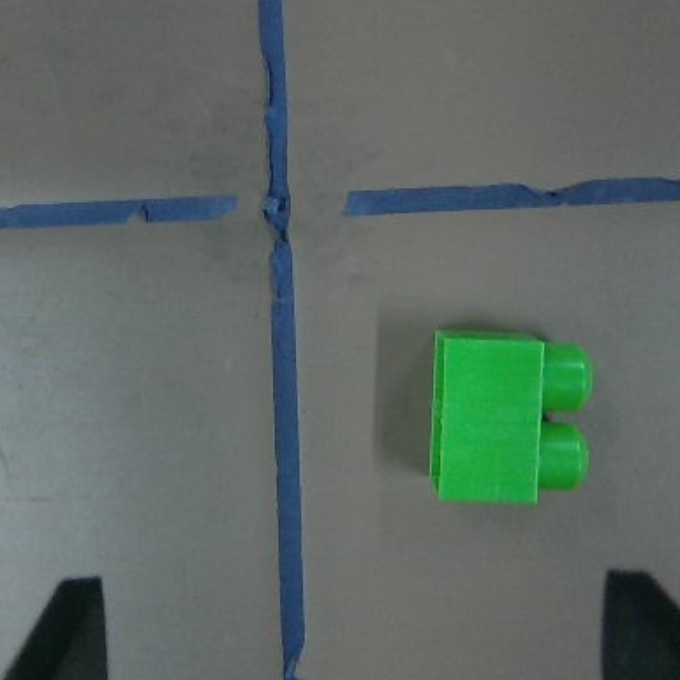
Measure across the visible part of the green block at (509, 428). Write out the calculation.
Physical span ≈ 6.5 cm
Endpoints: (506, 503), (514, 336)
Span in the image = √((514 − 506)² + (503 − 336)²) = 167 px
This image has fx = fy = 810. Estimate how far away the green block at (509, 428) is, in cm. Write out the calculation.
Distance from the camera = focal length × physical span ÷ span in the image = 810 × 6.5 ÷ 167 = 31.5 cm
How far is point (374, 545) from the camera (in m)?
0.349
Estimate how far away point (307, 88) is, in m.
0.338
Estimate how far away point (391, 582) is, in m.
0.350
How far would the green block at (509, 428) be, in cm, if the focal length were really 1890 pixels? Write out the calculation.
Distance from the camera = focal length × physical span ÷ span in the image = 1890 × 6.5 ÷ 167 = 73.6 cm
